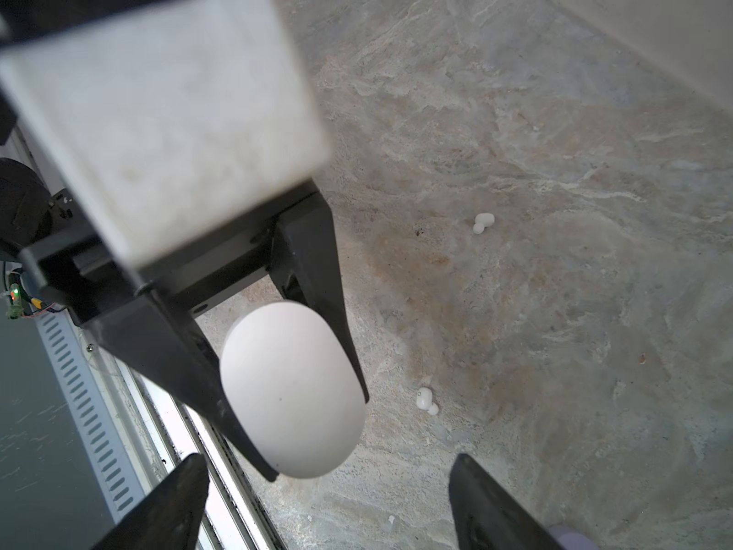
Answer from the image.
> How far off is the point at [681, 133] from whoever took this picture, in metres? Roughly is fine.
About 0.46 m
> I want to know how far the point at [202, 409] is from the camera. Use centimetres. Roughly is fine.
About 9 cm
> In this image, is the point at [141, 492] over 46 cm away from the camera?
Nope
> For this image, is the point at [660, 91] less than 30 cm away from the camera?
Nope
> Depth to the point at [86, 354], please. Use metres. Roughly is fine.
About 0.33 m
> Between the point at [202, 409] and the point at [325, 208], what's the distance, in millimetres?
About 76 mm
